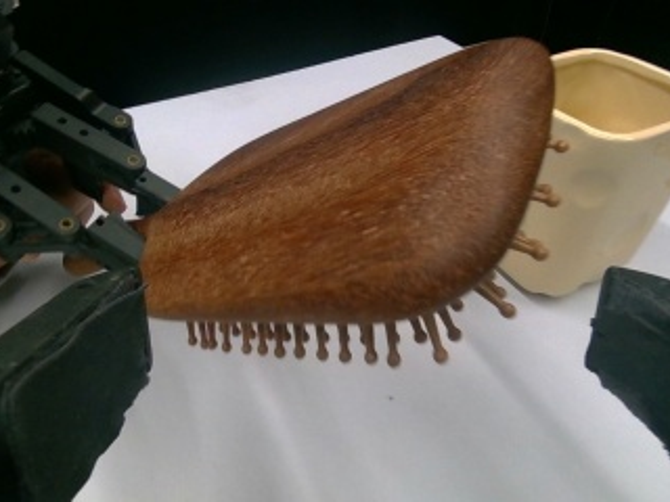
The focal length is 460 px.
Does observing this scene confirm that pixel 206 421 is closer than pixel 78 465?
No

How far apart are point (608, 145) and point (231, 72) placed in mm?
816

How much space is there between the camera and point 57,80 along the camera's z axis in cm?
19.0

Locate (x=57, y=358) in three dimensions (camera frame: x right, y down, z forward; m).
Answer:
(-0.037, 0.015, 0.060)

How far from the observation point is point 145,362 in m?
0.083

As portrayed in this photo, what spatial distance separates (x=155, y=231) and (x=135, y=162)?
0.053m

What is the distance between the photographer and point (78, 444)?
2.57 inches

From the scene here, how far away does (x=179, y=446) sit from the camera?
0.696ft

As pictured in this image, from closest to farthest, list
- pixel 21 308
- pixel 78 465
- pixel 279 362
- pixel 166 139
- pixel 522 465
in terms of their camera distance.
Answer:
pixel 78 465 < pixel 522 465 < pixel 279 362 < pixel 21 308 < pixel 166 139

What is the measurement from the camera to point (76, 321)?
0.067 metres

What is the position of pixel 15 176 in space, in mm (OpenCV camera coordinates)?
(-121, -28, 170)

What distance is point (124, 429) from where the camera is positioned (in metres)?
0.218

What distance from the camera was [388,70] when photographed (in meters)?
0.495

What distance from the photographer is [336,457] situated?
0.207 meters

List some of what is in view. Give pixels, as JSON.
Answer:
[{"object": "bristles", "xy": [344, 352]}]

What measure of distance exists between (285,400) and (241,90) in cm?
34.8
